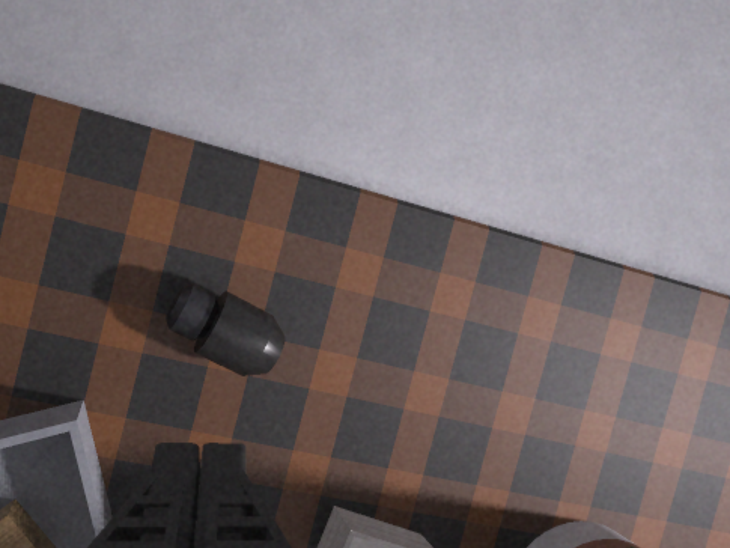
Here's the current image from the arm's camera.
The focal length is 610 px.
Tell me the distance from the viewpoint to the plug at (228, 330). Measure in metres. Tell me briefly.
0.195m, roughly.
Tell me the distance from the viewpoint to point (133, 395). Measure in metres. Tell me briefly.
0.208m, roughly.
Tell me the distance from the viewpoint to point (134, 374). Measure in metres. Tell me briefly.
0.208m, roughly.
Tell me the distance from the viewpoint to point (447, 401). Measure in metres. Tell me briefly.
0.252m, roughly.
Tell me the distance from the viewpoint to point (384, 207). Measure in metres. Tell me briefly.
0.236m, roughly.
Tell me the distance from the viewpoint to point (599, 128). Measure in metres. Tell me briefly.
1.031m, roughly.
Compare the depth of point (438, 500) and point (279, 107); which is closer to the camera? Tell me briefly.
Should be point (438, 500).
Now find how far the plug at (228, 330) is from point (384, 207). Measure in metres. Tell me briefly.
0.079m
